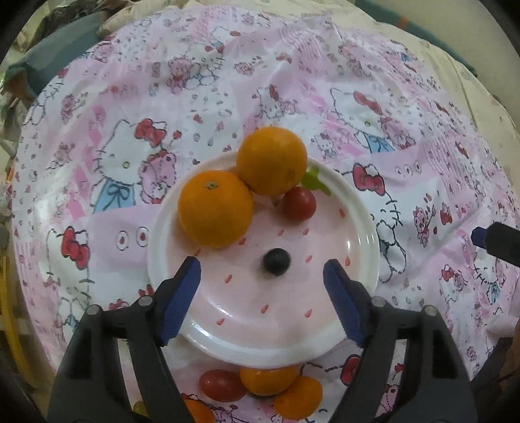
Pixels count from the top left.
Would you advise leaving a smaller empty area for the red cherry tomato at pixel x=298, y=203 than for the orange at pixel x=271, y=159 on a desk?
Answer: yes
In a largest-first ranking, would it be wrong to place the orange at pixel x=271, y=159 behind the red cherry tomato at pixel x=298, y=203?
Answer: yes
